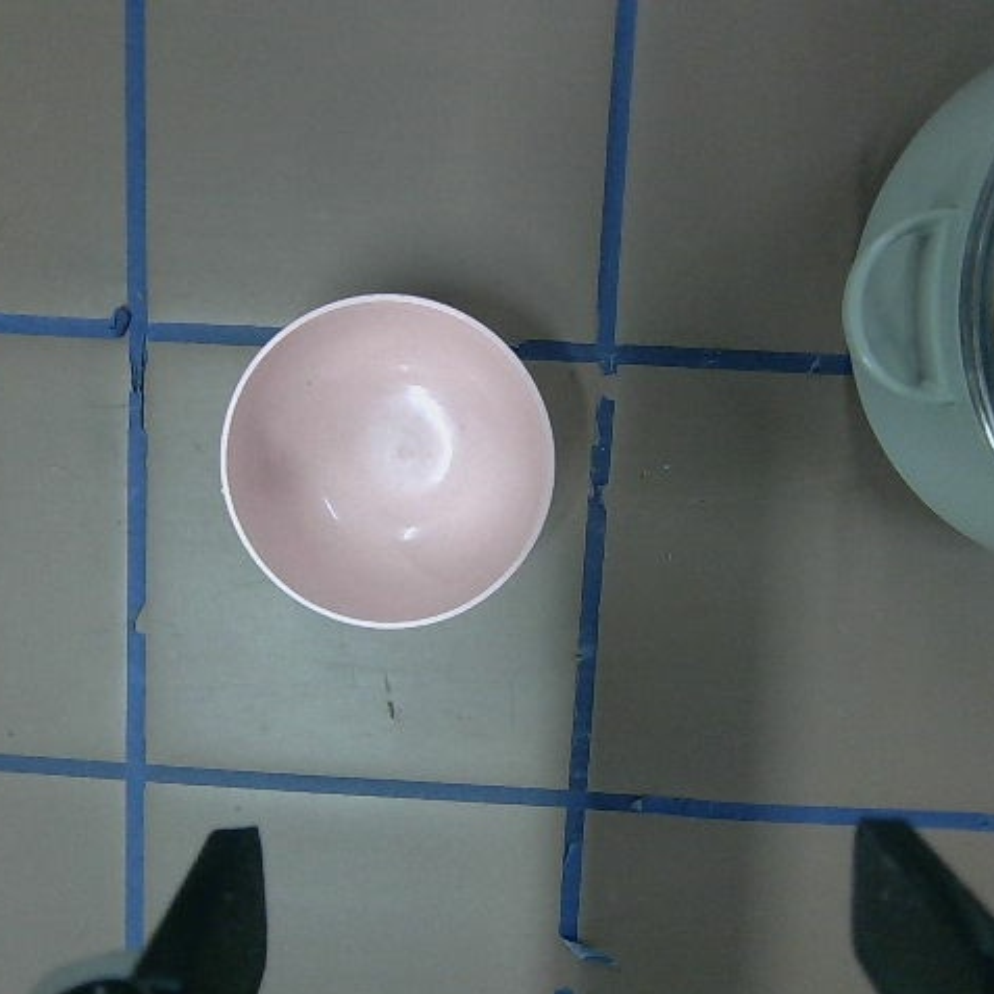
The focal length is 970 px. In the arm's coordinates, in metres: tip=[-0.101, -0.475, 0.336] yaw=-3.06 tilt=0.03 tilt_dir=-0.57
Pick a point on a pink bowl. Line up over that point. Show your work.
Pink bowl: at (390, 461)
Where the gripper would land: (523, 553)
Error right in the picture ~ -0.066 m
Error up in the picture ~ 0.050 m
Picture right, in the arm's axes = (cos(yaw), sin(yaw)) = (cos(-3.06), sin(-3.06)) = (-0.997, -0.082)
Picture up, in the arm's axes = (-sin(yaw), cos(yaw)) = (0.082, -0.997)
Move = error right * picture right + error up * picture up = -0.066 * (-0.997, -0.082) + 0.050 * (0.082, -0.997) = (0.070, -0.044) m
Target = tip + move = (-0.101, -0.475) + (0.070, -0.044) = (-0.031, -0.519) m
Length of the move = sqrt(0.070**2 + (-0.044)**2) = 0.083 m
Already lined up (within 0.02 m)? 0.083 >= 0.02, so no
